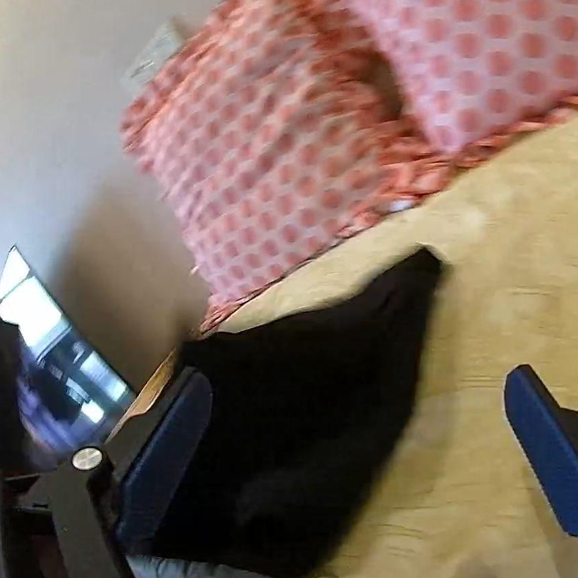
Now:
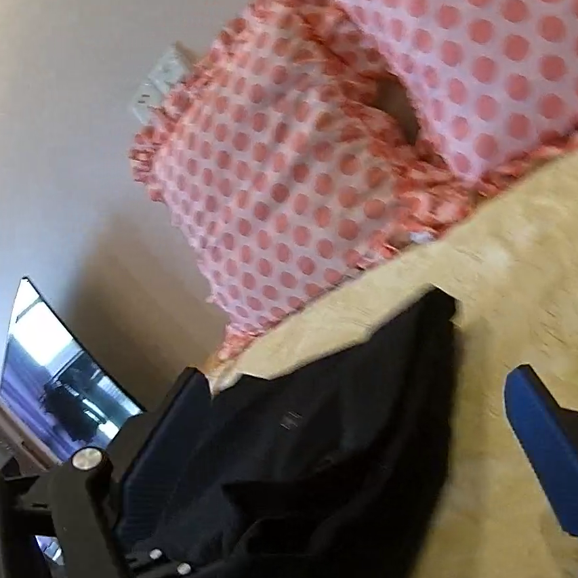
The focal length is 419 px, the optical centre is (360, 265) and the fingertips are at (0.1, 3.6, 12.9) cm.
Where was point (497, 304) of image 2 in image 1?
[471, 258]
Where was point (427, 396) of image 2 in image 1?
[402, 347]
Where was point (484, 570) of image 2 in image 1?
[447, 497]
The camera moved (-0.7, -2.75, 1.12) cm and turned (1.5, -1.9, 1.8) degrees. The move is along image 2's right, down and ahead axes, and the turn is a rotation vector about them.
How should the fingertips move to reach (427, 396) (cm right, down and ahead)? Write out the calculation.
Same point in image 1: (402, 347)
Lens distortion: too large to triangulate
Depth ≈ 20.9 cm
Right of the camera ≈ 3.5 cm
Down from the camera ≈ 6.8 cm
From the fingertips = (right, down, depth) − fingertips = (3.5, 6.8, 20.9) − (0.1, 3.6, 12.9) = (3.4, 3.2, 8.0) cm
Would the fingertips close on that exact spot? no
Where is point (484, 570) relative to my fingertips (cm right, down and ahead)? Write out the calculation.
Same point in image 1: (447, 497)
Lens distortion: too large to triangulate
Depth ≈ 12.6 cm
Right of the camera ≈ 4.8 cm
Down from the camera ≈ 11.9 cm
From the fingertips = (right, down, depth) − fingertips = (4.8, 11.9, 12.6) − (0.1, 3.6, 12.9) = (4.7, 8.3, -0.3) cm
Would the fingertips close on that exact spot? no
